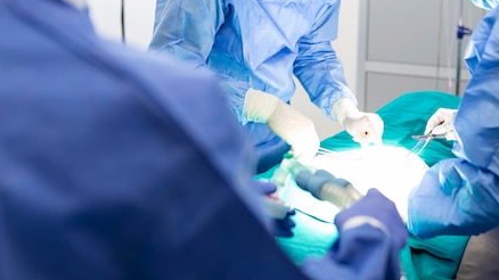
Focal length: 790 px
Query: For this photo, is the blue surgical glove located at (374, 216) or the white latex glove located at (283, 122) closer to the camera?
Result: The closer one is the blue surgical glove.
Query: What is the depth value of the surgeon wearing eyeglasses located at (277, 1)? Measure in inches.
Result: It's roughly 80.0 in from the lens.
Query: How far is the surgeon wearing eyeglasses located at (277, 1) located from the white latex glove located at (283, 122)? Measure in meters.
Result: Roughly 0.314 m in a straight line.
